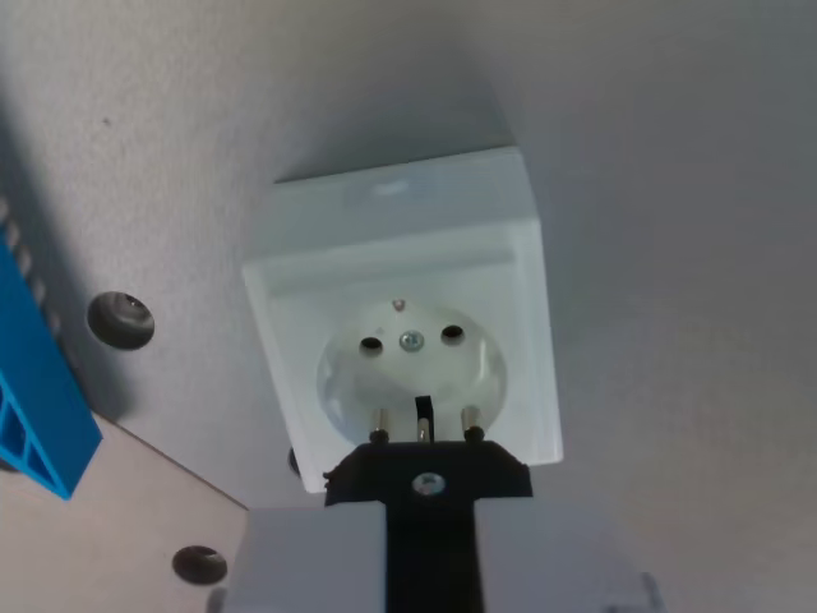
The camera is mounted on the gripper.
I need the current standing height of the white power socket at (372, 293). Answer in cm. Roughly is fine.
5 cm

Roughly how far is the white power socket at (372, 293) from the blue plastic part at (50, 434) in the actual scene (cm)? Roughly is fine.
10 cm

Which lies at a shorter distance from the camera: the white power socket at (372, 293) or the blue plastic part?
The white power socket

